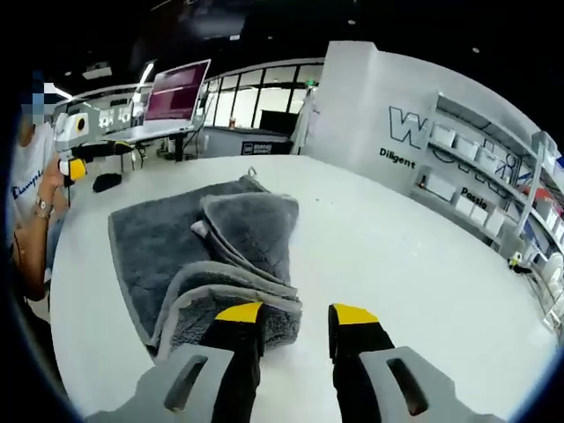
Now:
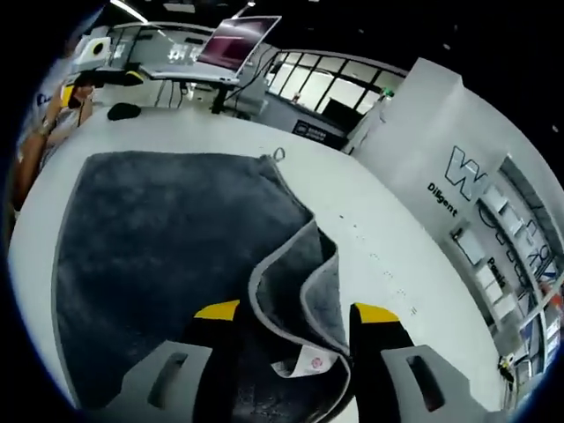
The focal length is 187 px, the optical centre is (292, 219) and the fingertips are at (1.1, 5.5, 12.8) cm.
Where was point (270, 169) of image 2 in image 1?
[251, 184]
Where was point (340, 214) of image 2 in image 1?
[316, 198]
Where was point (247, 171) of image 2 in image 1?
[238, 191]
